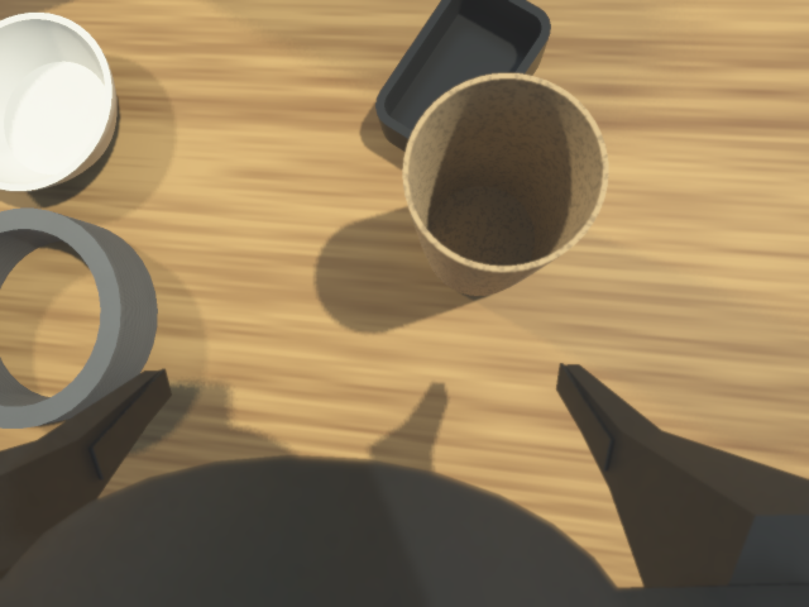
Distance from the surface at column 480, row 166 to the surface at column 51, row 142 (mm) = 209
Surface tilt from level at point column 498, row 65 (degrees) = 0
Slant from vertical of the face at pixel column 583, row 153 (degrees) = 0
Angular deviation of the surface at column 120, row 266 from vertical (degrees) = 0
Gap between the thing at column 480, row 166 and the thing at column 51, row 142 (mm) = 148
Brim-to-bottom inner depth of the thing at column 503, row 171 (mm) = 81
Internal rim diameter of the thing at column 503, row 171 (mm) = 47
